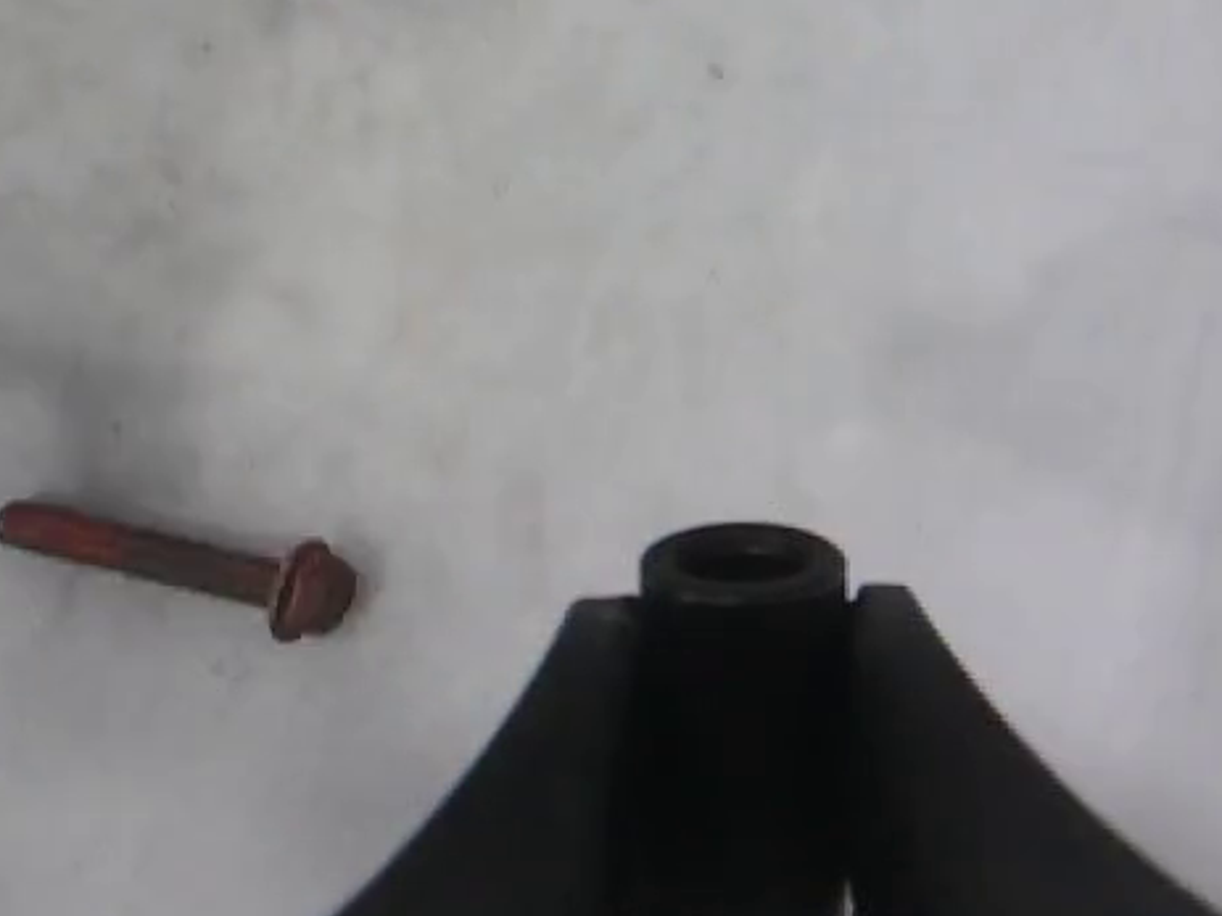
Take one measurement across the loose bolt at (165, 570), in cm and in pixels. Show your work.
True size ≈ 6.8 cm
Edge pixels: (21, 550), (355, 598)
Size in the image = √((355 - 21)² + (598 - 550)²) = 337 px
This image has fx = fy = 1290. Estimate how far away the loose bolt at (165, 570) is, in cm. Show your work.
Distance from the camera = focal length × true size / size in the image = 1290 × 6.8 / 337 = 26.0 cm
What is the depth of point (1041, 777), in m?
0.085
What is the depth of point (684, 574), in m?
0.108
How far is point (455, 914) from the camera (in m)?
0.072
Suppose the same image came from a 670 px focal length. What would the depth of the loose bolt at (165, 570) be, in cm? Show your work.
Distance from the camera = focal length × true size / size in the image = 670 × 6.8 / 337 = 13.5 cm
